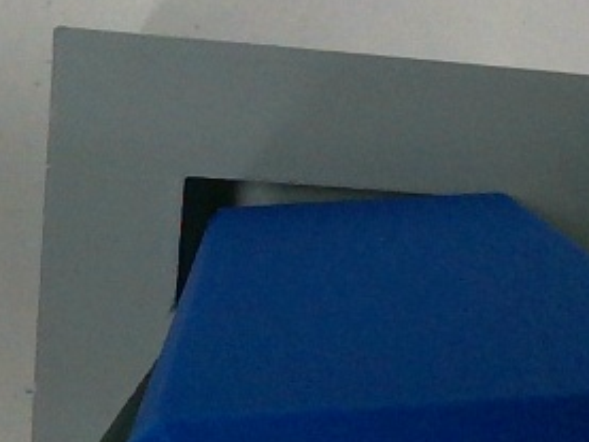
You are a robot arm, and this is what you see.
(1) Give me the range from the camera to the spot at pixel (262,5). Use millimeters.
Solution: Roughly 191mm.
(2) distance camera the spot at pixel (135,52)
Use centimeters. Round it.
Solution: Maybe 12cm.
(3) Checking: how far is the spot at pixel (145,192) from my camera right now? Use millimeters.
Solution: Depth: 123mm.
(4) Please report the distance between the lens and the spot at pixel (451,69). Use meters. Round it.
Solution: Its depth is about 0.12m.
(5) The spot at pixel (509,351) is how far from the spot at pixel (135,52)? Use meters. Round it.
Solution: Somewhere around 0.07m.
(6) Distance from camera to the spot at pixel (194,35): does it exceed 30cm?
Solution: no
